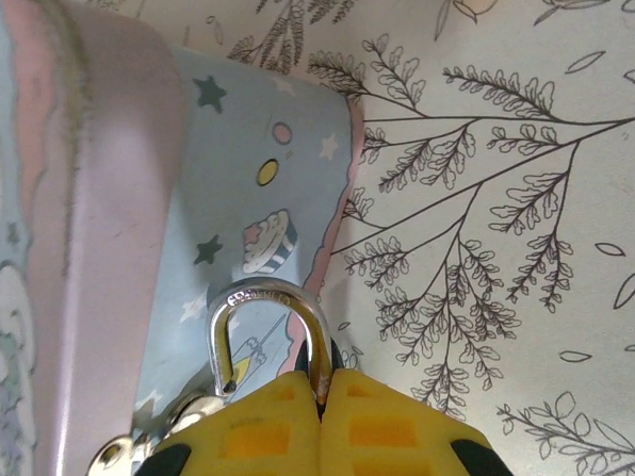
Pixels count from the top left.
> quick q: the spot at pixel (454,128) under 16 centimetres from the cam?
yes
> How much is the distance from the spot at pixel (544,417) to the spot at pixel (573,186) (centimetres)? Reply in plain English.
A straight line from the spot at pixel (544,417) to the spot at pixel (573,186) would be 5.2 centimetres long.
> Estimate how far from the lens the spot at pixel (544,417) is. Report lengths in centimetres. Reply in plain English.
The distance from the camera to the spot at pixel (544,417) is 9.3 centimetres.
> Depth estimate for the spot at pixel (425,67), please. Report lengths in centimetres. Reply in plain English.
Seen from the camera, the spot at pixel (425,67) lies at a depth of 9.9 centimetres.
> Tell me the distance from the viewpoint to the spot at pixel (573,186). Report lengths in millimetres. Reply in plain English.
In camera coordinates, the spot at pixel (573,186) has a depth of 84 millimetres.
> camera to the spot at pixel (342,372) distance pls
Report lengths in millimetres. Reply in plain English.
Along the camera's viewing axis, the spot at pixel (342,372) is 90 millimetres out.
